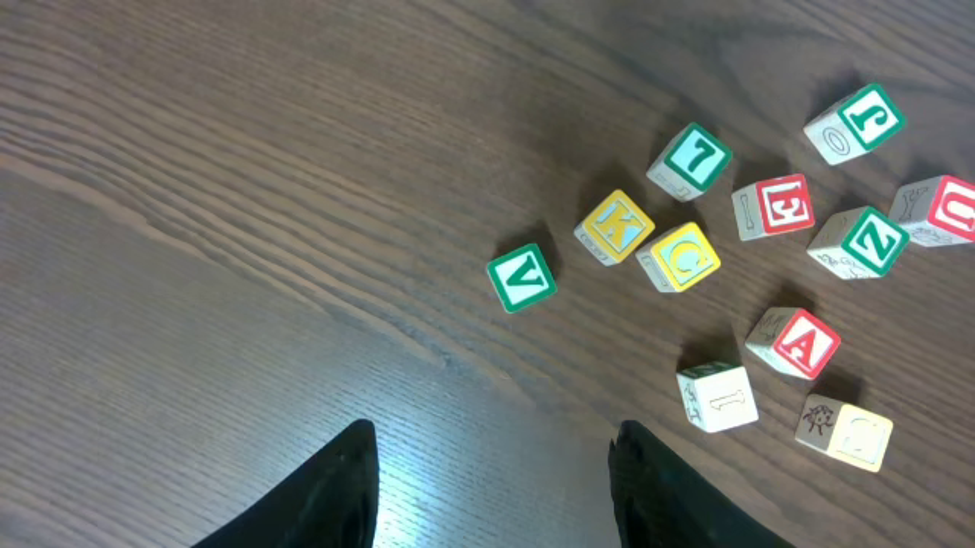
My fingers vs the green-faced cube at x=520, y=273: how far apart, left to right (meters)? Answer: right: 0.016 m
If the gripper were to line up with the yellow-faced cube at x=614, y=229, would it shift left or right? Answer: right
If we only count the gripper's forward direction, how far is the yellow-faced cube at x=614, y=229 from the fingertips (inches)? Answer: approx. 7.2 in
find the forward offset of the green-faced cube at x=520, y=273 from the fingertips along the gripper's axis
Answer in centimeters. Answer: approx. 17.2 cm
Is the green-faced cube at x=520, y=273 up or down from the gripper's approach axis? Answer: down
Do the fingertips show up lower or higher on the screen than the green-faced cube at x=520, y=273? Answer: lower
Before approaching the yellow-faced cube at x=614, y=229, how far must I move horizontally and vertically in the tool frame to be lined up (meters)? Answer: right: 0.068 m / down: 0.025 m
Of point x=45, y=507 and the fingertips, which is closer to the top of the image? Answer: the fingertips
